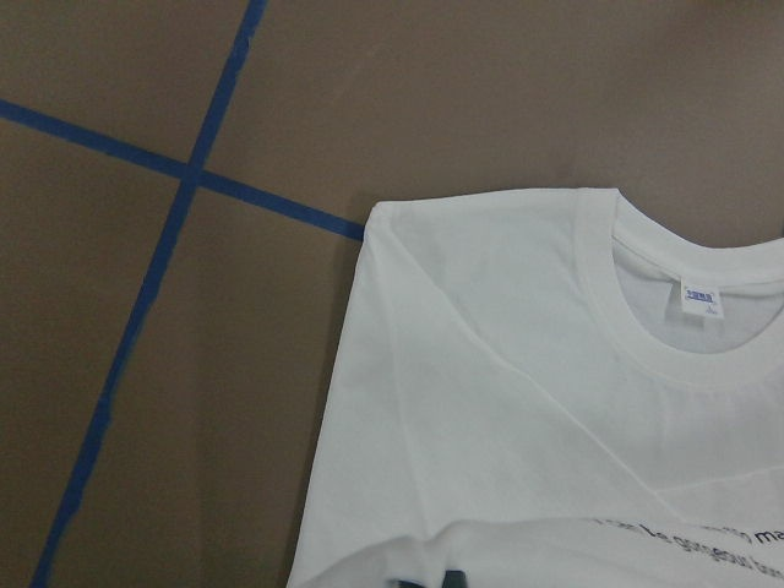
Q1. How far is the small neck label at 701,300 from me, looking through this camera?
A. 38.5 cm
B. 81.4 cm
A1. A. 38.5 cm

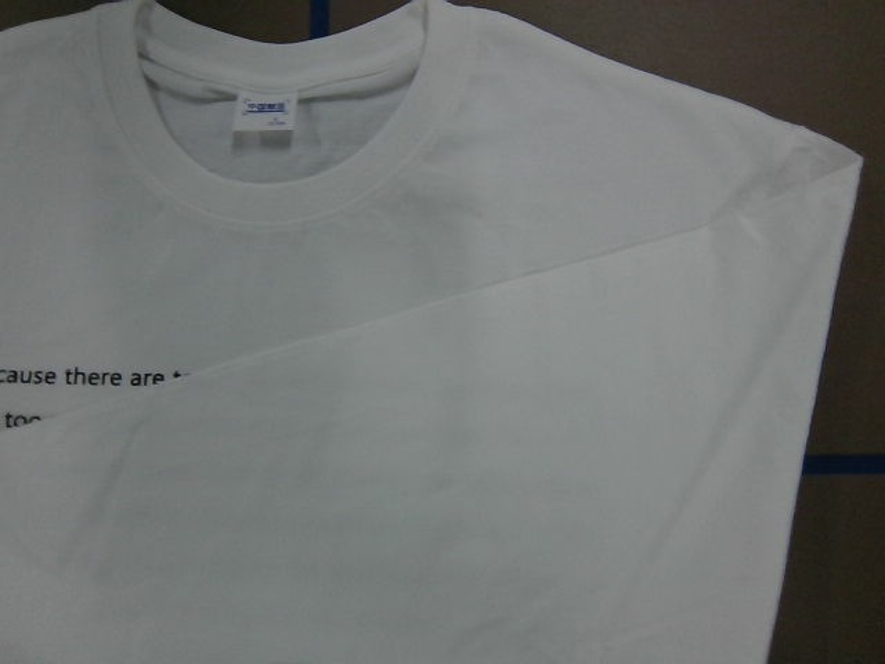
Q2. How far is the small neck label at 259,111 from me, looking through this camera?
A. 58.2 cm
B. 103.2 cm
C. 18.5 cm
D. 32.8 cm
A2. D. 32.8 cm

